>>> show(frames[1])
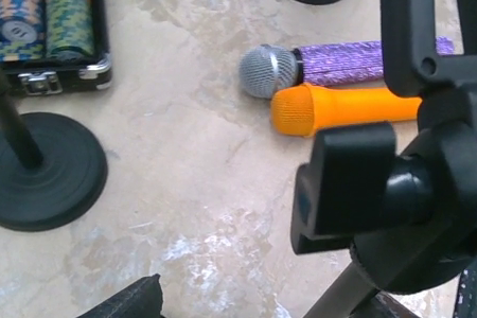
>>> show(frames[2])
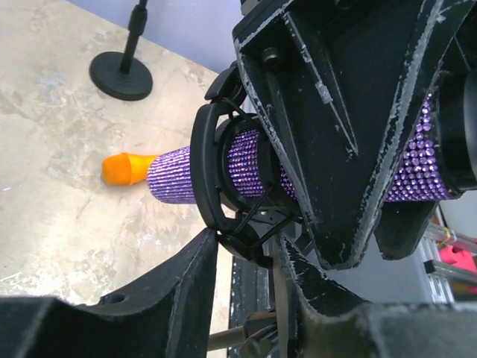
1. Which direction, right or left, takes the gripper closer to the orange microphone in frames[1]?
right
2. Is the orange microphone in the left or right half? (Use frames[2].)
left
